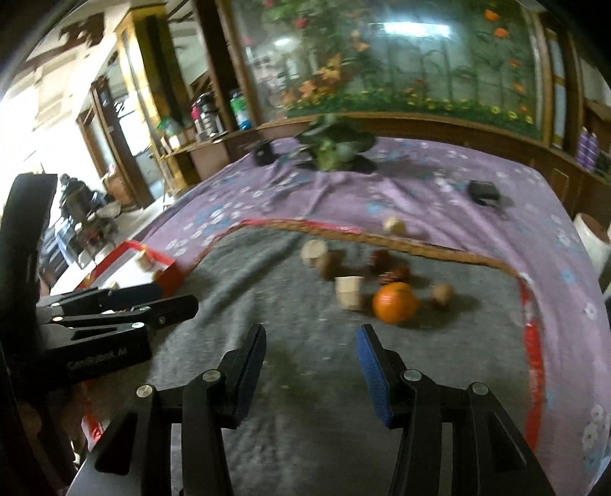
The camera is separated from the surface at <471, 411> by 5.3 cm.
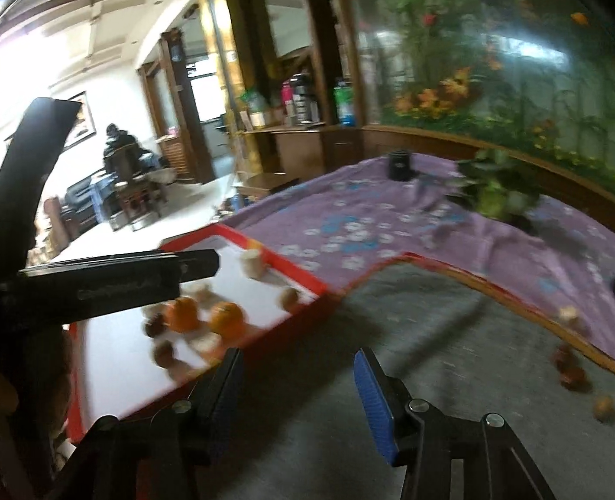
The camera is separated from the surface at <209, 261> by 16.3 cm.
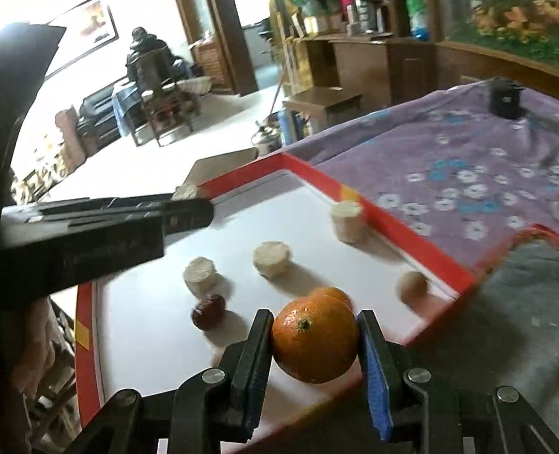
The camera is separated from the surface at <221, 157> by 110.5 cm.
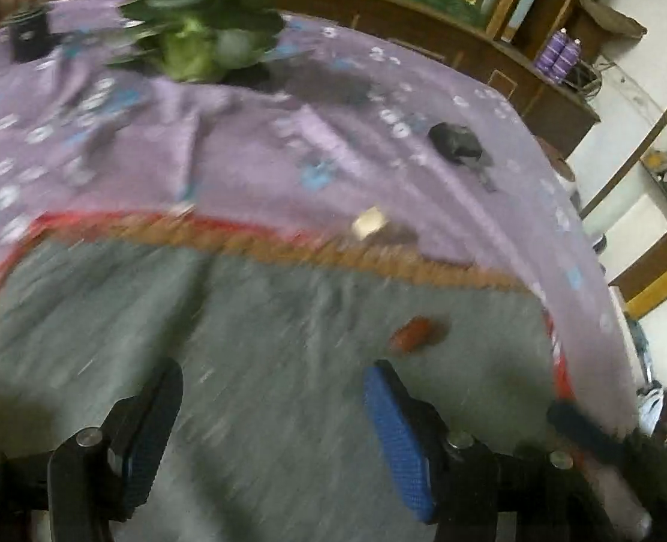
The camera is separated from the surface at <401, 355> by 21.4 cm.
